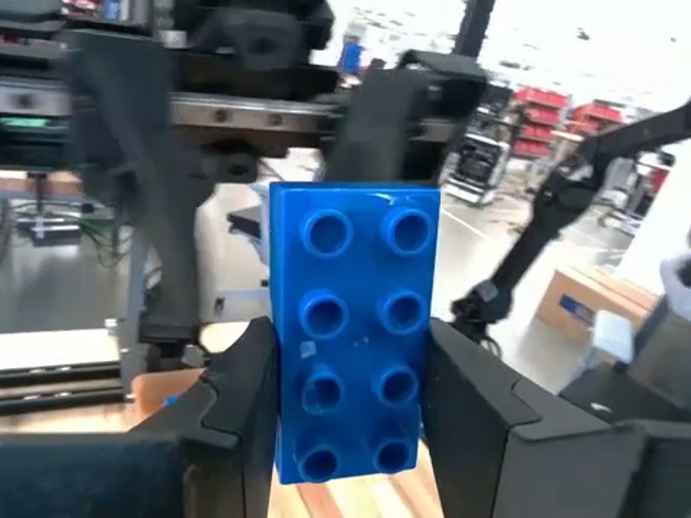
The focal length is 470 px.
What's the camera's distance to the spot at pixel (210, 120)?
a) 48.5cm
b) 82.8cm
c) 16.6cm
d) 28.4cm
c
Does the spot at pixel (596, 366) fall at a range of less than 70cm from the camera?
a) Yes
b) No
b
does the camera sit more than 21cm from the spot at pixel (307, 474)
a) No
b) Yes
a
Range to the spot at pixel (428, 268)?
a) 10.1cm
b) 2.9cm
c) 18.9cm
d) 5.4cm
a
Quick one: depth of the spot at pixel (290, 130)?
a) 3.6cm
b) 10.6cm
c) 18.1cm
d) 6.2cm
c
